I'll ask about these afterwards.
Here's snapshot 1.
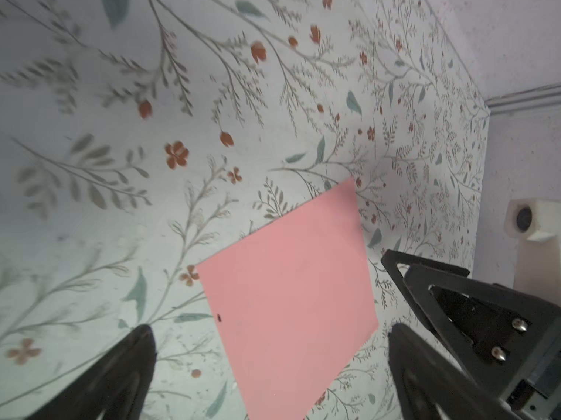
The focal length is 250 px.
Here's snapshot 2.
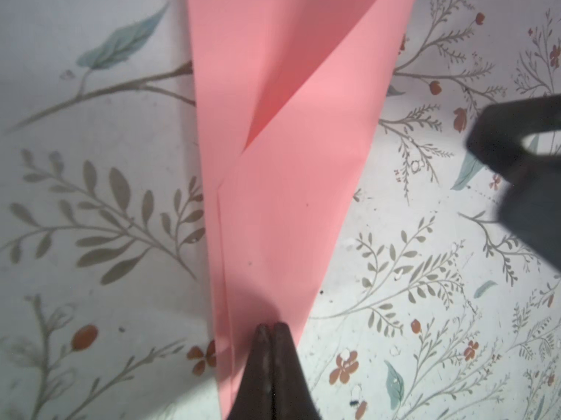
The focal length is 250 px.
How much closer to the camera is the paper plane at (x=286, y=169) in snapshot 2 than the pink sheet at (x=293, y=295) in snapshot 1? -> 14.7cm
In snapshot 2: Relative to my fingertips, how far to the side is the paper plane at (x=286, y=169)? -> right by 0.5cm
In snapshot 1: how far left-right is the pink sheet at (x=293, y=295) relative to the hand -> right by 2.1cm
